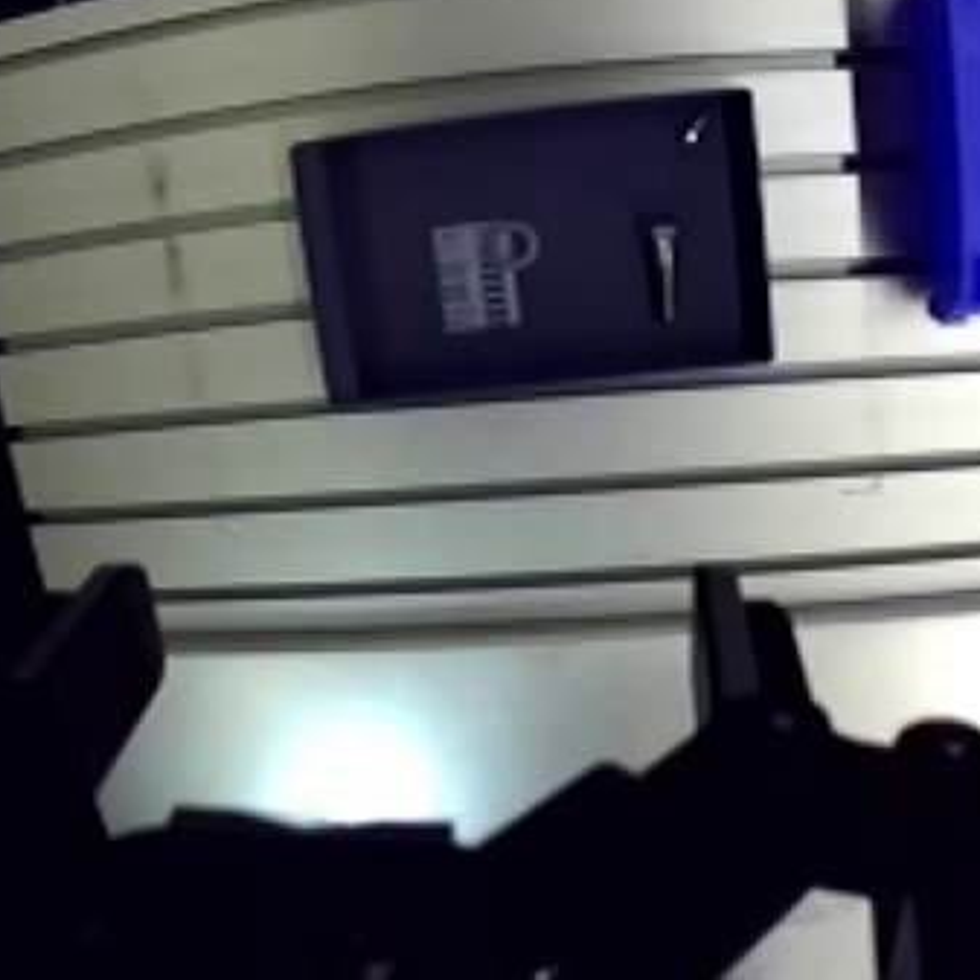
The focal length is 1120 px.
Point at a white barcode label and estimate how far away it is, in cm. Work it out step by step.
Position in the image: (490, 248)
Opposite edges: (484, 221), (491, 326)
Size in the image = sqrt((491 - 484)^2 + (326 - 221)^2) = 105 px
Physical size ≈ 5.0 cm
Depth = focal length * physical size / size in the image = 1120 * 5.0 / 105 = 53.3 cm
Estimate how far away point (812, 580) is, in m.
0.571
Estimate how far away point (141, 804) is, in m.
0.617
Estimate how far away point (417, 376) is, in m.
0.535
